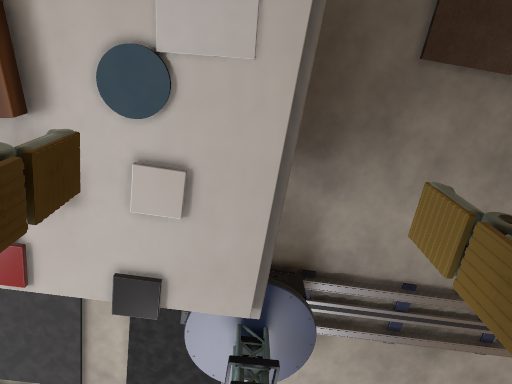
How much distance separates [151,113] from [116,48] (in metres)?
0.08

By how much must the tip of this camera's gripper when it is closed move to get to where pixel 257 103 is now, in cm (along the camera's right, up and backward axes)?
(0.4, 11.0, -29.0)

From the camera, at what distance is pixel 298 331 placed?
1412mm

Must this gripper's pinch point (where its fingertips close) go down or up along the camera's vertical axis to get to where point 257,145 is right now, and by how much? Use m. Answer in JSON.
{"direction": "up", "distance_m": 0.059}

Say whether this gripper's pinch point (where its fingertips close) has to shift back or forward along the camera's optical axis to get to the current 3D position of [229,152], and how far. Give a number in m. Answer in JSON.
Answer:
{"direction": "forward", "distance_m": 0.313}

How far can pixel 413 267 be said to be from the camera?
5.334 ft

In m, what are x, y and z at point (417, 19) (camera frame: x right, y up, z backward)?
(0.536, 0.573, -1.271)

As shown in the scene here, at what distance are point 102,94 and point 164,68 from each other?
0.09 meters

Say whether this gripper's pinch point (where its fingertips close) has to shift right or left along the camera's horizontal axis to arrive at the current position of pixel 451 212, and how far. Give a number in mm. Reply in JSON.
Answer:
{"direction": "right", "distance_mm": 90}

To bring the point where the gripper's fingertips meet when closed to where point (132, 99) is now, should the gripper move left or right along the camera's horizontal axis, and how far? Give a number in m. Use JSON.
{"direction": "left", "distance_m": 0.153}

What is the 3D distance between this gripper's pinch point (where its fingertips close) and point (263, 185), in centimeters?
33.2

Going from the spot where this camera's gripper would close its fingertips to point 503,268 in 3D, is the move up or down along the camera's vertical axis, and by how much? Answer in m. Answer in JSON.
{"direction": "down", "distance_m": 0.030}

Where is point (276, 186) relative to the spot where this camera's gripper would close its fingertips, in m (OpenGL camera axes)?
(0.032, 0.005, -0.359)

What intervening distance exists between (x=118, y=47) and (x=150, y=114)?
3.35 inches

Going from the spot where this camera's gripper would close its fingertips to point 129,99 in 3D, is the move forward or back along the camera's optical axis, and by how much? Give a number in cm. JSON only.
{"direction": "forward", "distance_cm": 27.9}

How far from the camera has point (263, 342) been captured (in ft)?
4.38

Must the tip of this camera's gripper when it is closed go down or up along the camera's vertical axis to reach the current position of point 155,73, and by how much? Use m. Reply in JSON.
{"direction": "up", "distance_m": 0.142}

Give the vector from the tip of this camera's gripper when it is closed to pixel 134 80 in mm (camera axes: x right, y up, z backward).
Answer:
(-147, 134, -271)

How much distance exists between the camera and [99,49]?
1.520ft

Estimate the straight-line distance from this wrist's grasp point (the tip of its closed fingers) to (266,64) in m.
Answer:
0.31
